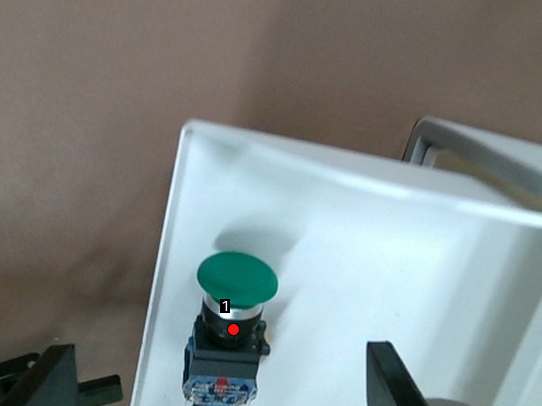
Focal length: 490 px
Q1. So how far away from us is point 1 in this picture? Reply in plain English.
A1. Close to 22.8 centimetres.

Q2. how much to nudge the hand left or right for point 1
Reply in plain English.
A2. Looks like 0.2 centimetres right.

